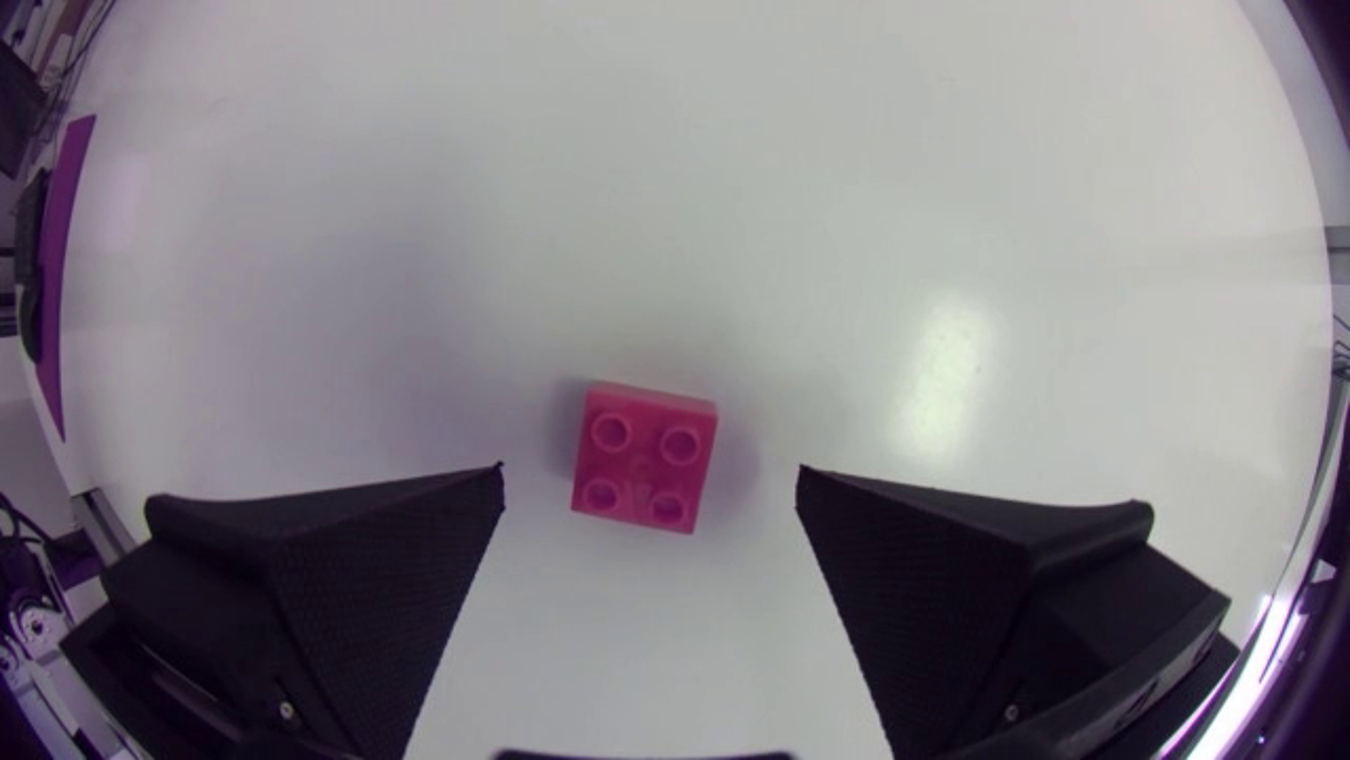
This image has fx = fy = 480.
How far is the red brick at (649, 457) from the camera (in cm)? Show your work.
Actual size ~ 3.1 cm
Endpoints: (579, 444), (707, 469)
Size in the image = sqrt((707 - 579)**2 + (469 - 444)**2) = 130 px
Distance from the camera = focal length * actual size / size in the image = 480 * 3.1 / 130 = 11.4 cm
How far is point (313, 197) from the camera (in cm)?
13.4
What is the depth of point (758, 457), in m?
0.129
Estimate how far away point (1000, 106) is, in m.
0.114
